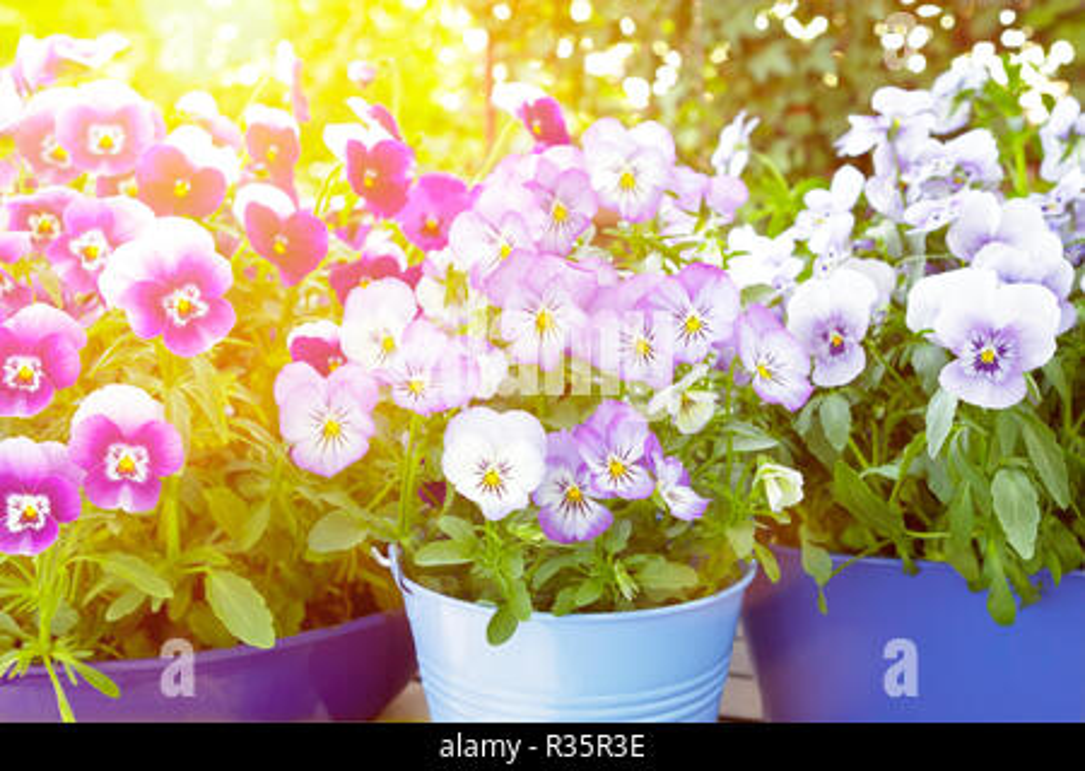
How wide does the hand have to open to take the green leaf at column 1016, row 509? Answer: Around 0.015 metres across.
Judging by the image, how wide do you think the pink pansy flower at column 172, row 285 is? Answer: roughly 0.047 metres
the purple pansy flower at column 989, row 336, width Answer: I'd say 0.050 metres.
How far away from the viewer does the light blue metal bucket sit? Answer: 0.550 metres from the camera.
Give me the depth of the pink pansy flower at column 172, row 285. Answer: Approximately 0.551 metres.
